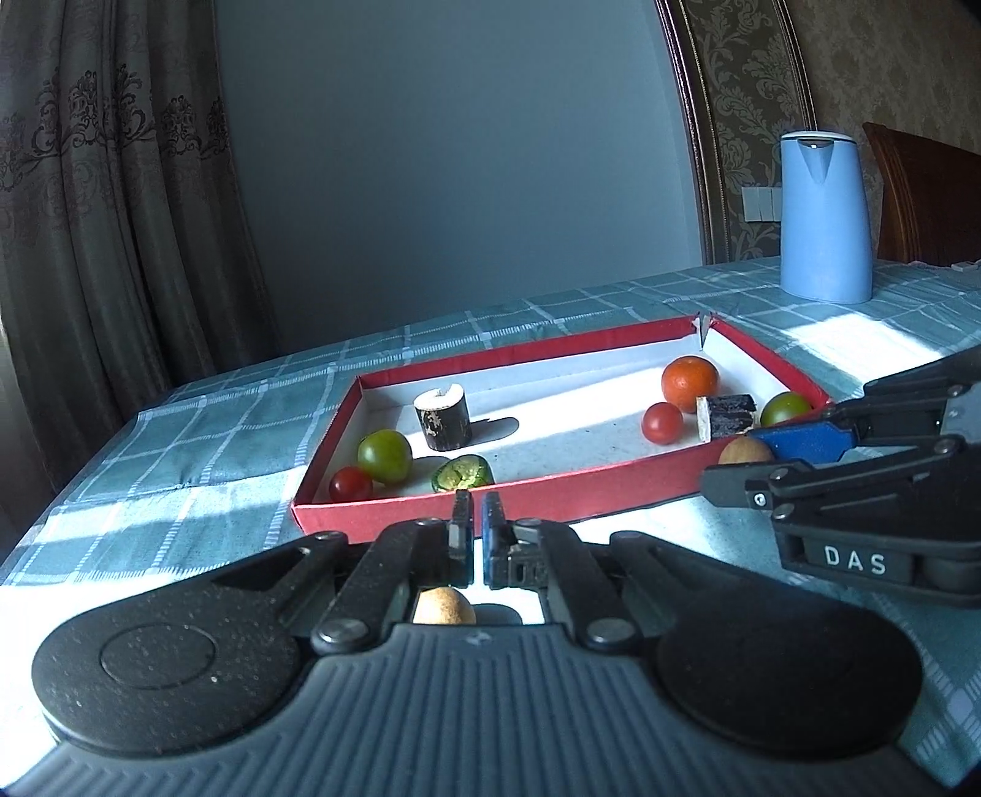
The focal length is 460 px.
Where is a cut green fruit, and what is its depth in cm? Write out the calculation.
Pixel: (468, 471)
Endpoints: (432, 479), (490, 467)
Apparent span = sqrt((490 - 432)^2 + (479 - 467)^2) = 59 px
Actual span ≈ 3.1 cm
Depth = focal length * actual span / apparent span = 460 * 3.1 / 59 = 24.2 cm
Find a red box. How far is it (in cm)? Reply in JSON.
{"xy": [594, 374], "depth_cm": 37.8}
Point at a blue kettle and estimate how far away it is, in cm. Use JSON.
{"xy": [826, 241], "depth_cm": 44.4}
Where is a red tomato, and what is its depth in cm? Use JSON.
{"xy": [662, 424], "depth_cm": 26.5}
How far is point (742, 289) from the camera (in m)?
0.56
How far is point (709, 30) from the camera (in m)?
0.76
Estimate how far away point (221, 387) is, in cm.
56.8
